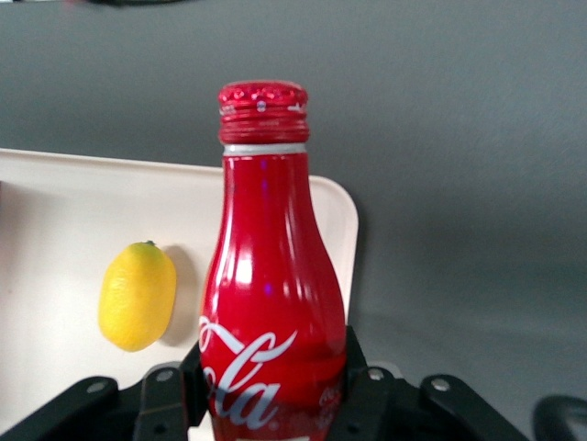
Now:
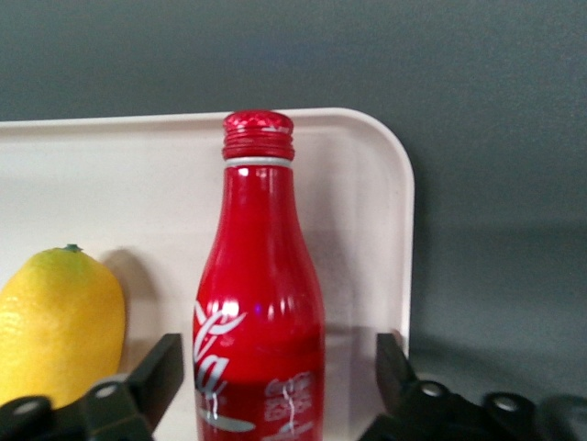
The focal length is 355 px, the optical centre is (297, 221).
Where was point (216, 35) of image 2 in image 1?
hidden
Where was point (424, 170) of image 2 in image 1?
[366, 216]
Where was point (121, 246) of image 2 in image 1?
[176, 243]
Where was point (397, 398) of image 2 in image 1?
on the gripper
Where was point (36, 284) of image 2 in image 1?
[135, 263]
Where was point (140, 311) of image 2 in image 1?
[183, 287]
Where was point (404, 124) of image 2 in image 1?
[357, 187]
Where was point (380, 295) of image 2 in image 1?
hidden
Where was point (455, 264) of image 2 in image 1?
[379, 273]
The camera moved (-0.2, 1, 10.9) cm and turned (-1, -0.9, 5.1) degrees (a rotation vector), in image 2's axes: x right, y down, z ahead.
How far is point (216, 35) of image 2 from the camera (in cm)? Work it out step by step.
Match in image 1: hidden, so can't triangulate
Depth ≈ 18.1 cm
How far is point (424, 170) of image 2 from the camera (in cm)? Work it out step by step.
Match in image 1: (366, 216)
Lens distortion: small
With the camera's turn undone = (366, 216) rotated by (1, 0.9, -5.1) degrees = (371, 203)
Disparity in x = 371 − 424 = -53 px
Pixels from centre = 371 − 297 = 74 px
Depth = (focal length × move right − pixels from centre × move ahead) / disparity = (355 × (-0.2) − 74 × 10.9) / (-53) = (-71 − 806.6) / (-53) = -877.6 / (-53) = 16.6 cm
